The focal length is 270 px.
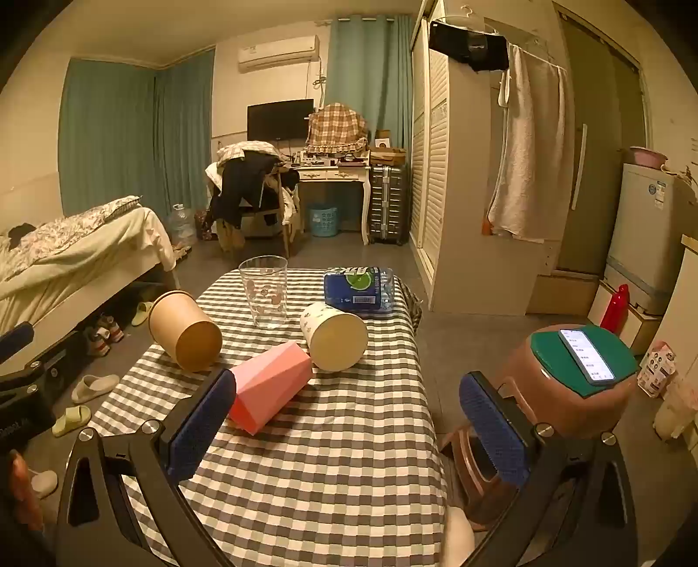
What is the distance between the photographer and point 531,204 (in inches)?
38.63

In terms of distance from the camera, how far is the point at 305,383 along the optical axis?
0.277 metres

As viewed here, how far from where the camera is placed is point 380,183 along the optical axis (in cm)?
211.6

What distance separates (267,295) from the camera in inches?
14.34

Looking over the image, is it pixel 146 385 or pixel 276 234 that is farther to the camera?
pixel 276 234

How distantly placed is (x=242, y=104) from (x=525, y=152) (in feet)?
9.047

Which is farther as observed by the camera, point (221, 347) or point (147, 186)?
point (147, 186)

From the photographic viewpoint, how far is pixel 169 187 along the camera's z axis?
275.0 cm

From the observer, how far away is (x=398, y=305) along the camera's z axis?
0.444 meters

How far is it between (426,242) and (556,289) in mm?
953

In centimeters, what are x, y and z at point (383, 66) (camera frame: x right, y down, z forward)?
(33.0, -218.5, 190.4)

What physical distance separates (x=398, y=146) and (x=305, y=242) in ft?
4.270

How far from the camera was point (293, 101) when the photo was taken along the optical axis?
7.026 ft

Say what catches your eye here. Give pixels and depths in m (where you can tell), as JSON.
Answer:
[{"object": "phone", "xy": [585, 356]}, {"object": "white printed paper cup", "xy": [334, 336], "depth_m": 0.289}, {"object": "pink faceted cup", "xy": [271, 386], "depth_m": 0.235}, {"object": "checked table", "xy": [340, 458], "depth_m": 0.203}, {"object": "brown paper cup", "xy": [186, 329], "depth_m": 0.262}, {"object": "clear glass", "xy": [265, 290]}]

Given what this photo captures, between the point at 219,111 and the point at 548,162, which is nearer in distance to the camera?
the point at 548,162

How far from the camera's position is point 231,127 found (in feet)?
7.734

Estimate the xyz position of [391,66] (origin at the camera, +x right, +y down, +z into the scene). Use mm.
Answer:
(412, -2203, 1897)

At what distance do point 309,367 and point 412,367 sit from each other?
0.124 meters
